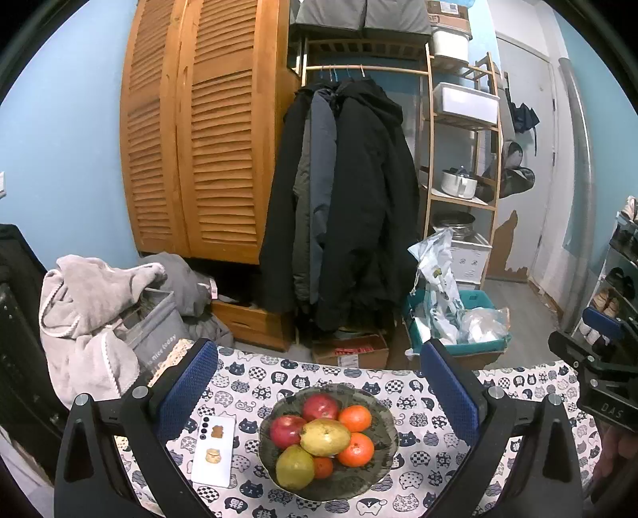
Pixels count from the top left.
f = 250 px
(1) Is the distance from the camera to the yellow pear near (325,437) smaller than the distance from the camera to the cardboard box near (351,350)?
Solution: yes
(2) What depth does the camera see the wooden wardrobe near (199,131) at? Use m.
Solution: Close to 0.670 metres.
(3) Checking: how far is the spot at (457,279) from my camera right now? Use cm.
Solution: Somewhere near 86.0 centimetres.
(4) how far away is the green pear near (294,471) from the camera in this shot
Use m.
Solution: It's about 0.273 metres away.
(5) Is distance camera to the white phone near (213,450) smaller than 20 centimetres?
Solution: no
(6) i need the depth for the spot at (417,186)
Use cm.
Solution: Estimated at 84.1 centimetres.
